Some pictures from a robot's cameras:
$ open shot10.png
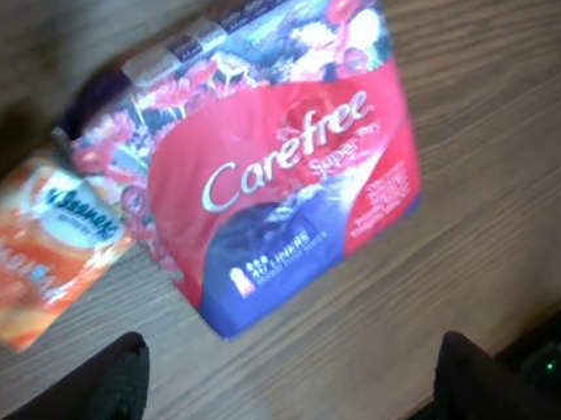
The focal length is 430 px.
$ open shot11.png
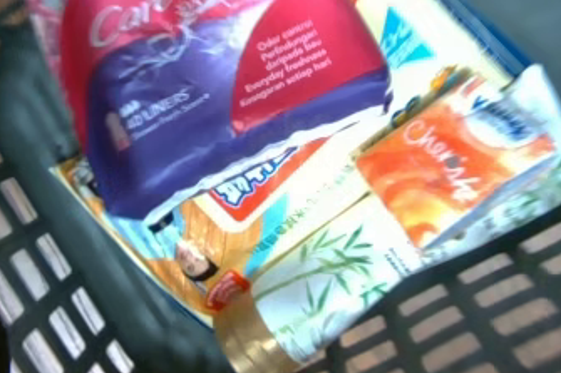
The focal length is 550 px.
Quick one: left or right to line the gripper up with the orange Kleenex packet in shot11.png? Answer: right
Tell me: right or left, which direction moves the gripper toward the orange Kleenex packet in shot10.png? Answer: left
